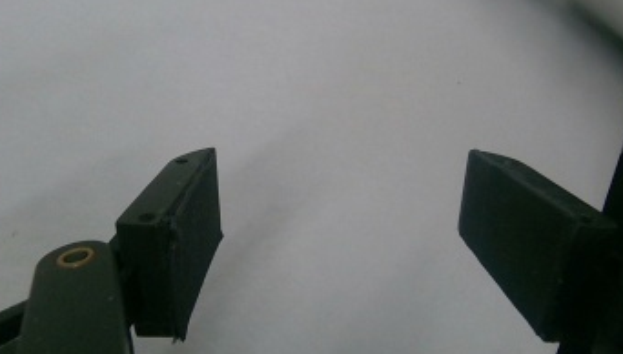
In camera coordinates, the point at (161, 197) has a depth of 0.078 m.
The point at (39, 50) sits 0.151 m from the camera.
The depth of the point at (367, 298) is 0.160 m.
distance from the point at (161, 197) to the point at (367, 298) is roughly 0.107 m
